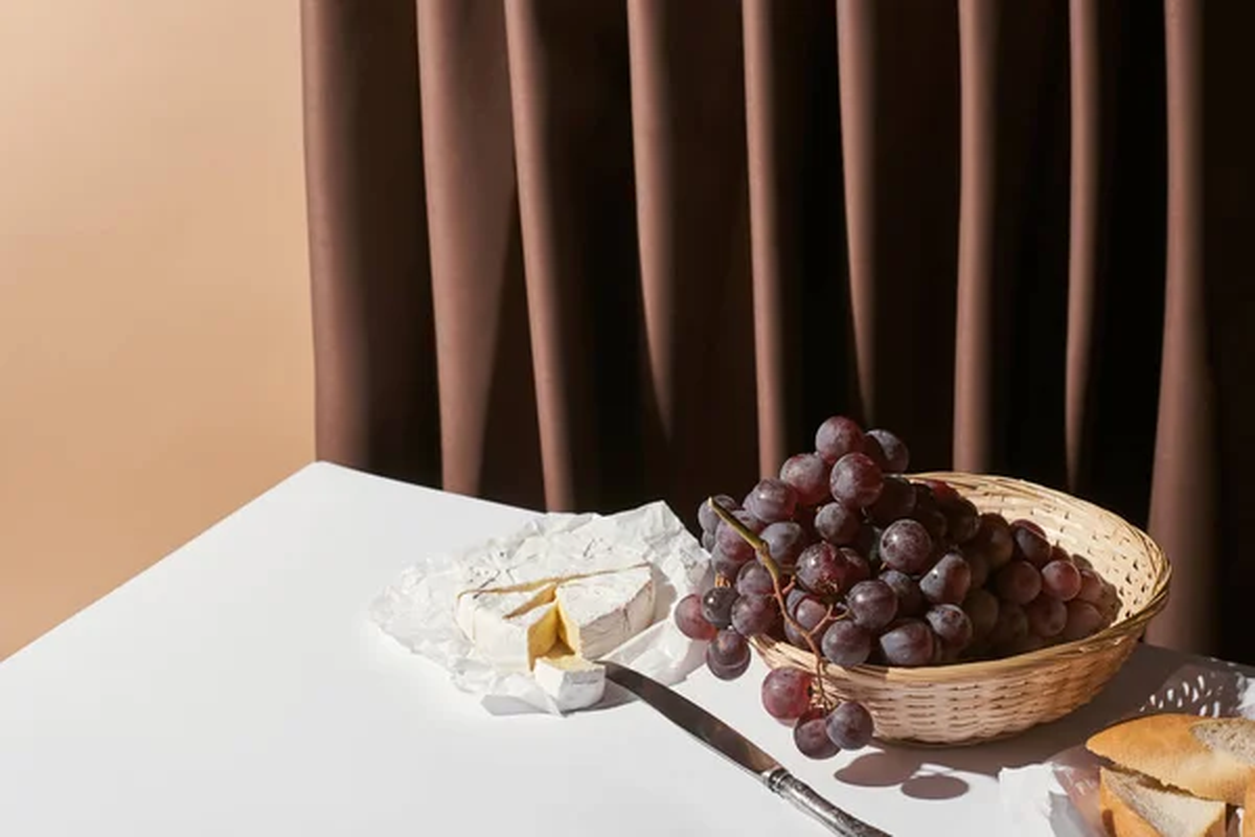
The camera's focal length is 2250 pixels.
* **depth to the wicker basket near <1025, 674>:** 1.18 metres
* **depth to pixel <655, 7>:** 1.64 metres
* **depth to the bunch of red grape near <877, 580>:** 1.21 metres
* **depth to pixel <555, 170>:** 1.73 metres
